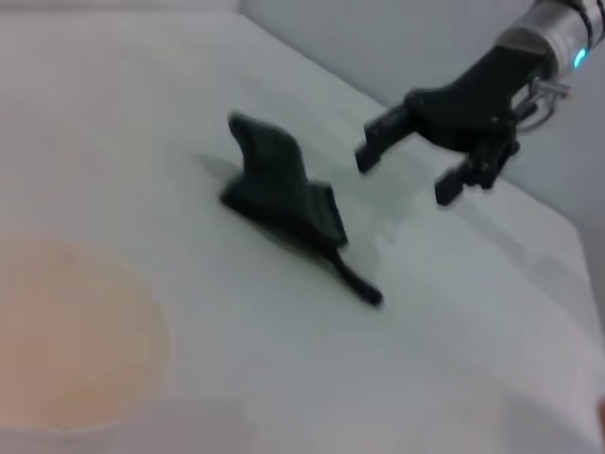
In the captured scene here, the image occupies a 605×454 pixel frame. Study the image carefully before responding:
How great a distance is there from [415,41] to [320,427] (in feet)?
2.140

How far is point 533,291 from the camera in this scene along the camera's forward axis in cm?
55.6

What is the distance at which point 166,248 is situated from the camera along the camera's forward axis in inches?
13.77

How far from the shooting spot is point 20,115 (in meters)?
0.387

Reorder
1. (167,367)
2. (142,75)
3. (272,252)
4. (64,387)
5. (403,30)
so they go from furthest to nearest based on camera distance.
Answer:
(403,30) > (142,75) > (272,252) > (167,367) > (64,387)

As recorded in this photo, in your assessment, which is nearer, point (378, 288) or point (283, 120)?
point (378, 288)

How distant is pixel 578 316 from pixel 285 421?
38.9cm

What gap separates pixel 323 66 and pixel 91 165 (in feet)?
1.836

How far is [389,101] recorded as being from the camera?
85.7 centimetres

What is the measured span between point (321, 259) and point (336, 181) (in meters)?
0.147

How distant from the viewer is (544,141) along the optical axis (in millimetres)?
797

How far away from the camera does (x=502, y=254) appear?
1.956 feet

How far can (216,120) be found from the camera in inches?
20.88

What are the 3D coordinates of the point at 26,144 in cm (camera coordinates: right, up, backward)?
(-17.0, 5.4, -36.7)

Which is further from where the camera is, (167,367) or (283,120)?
(283,120)

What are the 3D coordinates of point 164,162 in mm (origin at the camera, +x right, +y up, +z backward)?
(-98, 50, -428)

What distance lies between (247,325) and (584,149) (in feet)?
2.094

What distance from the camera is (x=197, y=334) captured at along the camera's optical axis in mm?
304

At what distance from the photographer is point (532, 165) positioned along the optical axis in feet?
2.672

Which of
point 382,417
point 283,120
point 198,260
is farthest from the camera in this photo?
point 283,120

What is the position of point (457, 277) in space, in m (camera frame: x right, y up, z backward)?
(0.140, -0.042, -0.504)

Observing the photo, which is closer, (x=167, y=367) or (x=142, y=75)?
(x=167, y=367)

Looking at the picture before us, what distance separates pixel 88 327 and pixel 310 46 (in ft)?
2.254
